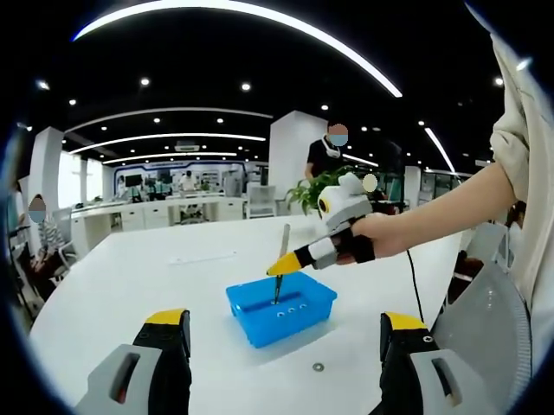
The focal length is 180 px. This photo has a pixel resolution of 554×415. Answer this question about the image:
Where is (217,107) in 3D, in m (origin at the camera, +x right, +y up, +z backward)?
(-1.450, 2.455, -3.019)

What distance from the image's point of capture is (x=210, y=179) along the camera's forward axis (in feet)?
16.764

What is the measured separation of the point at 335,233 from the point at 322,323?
17.4 centimetres

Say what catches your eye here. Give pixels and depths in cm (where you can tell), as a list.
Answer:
- washer (318, 366): 19.9 cm
- blue container (295, 328): 26.2 cm
- white tabletop (129, 276)

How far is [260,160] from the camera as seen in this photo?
540.7 centimetres

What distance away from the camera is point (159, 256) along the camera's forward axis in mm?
527

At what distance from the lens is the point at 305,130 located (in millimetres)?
3264

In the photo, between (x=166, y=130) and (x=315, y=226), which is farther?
(x=166, y=130)

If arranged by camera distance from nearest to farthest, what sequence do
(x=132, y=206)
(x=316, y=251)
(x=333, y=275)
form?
1. (x=316, y=251)
2. (x=333, y=275)
3. (x=132, y=206)

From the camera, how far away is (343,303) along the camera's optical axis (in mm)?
351

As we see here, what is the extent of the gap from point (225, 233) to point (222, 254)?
29.8 centimetres

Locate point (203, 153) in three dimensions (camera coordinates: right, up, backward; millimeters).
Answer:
(-2563, 2215, -4875)

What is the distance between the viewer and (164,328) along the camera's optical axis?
0.222 feet

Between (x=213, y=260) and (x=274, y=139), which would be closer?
(x=213, y=260)

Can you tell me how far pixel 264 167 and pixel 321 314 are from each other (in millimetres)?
5527

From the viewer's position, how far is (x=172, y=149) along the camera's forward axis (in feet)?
14.795

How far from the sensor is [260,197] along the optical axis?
307.4 centimetres

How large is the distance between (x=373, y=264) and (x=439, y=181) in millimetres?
5687
